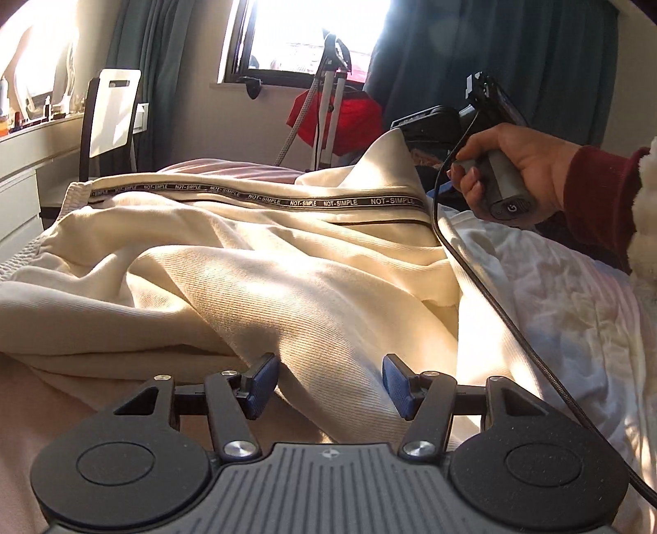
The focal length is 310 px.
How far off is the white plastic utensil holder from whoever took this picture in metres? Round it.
I can't find the white plastic utensil holder in this picture.
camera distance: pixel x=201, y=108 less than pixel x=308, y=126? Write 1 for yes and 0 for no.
0
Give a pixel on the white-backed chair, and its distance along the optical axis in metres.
x=111, y=111, 0.81 m
